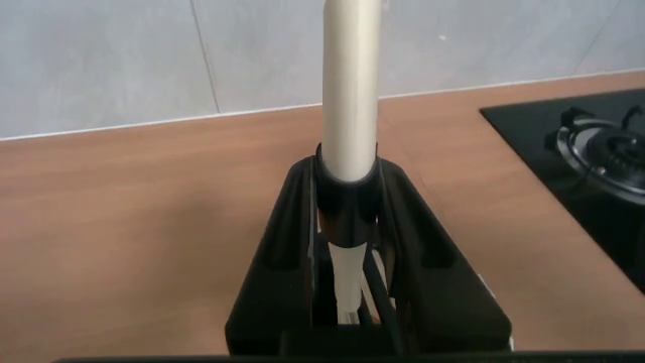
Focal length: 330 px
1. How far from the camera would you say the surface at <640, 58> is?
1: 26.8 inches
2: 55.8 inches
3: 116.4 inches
1
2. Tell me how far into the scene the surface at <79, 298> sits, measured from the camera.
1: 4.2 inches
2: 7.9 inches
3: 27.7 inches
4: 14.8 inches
4
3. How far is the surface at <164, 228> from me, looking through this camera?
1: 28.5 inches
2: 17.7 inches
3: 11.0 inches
2
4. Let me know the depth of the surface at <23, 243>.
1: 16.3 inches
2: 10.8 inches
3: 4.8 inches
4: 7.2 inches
1
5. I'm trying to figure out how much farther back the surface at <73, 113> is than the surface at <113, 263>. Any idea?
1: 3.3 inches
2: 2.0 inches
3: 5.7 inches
3
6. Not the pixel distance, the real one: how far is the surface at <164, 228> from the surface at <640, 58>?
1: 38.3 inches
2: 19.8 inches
1
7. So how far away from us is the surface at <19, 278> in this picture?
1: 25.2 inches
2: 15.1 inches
2
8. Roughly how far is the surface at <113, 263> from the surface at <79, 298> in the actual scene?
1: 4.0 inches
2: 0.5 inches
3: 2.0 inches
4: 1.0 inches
3
